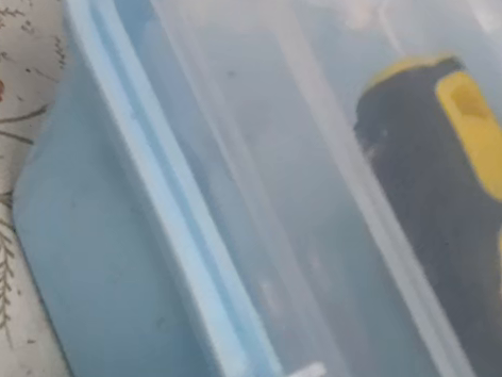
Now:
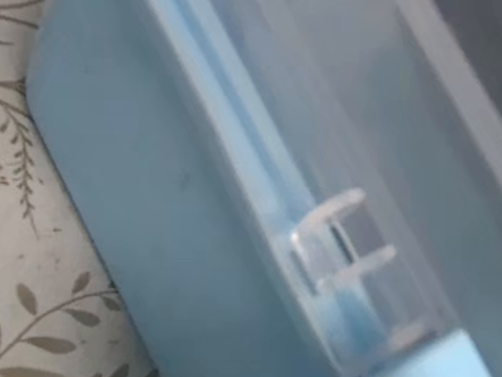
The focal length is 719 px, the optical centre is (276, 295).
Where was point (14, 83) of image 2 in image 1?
[1, 195]
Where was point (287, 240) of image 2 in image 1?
out of view
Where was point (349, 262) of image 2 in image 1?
out of view
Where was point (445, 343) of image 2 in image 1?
out of view
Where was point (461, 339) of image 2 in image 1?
out of view
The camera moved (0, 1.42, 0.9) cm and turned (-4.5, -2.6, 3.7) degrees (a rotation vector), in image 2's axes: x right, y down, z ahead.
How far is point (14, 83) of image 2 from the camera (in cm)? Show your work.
Match in image 1: (1, 195)
Lens distortion: small, but non-square pixels can throw off triangulation
Estimated depth ≈ 17.3 cm
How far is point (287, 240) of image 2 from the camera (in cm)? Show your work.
Match in image 1: out of view, so can't triangulate
Estimated depth ≈ 9.4 cm
